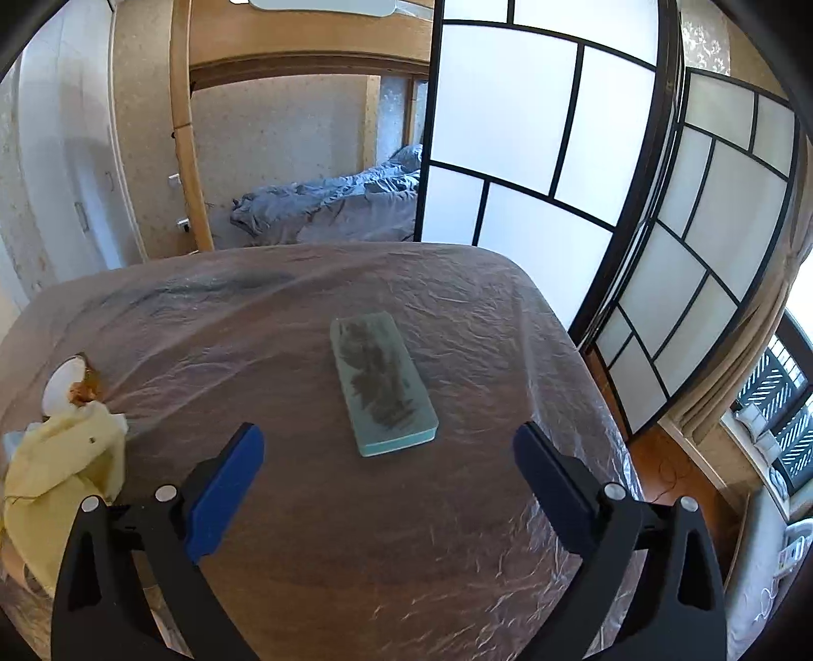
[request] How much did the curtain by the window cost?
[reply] Can't tell from the photo.
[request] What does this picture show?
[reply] A robot gripper's two jaws reach over a plastic-covered brown table holding a pale green rectangular block with a dark smudged top and a crumpled yellow cloth-like item, with a bunk bed and paneled screens behind.
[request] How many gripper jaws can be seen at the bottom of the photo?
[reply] There are two gripper jaws.
[request] Along the viewing direction, how far away is the pale green flat box at (381, 386)?
[reply] Approximately 161 millimeters
[request] Estimate the pale green flat box at (381, 386)'s real width, not how big it looks in the image.
[reply] Approximately 42 millimeters
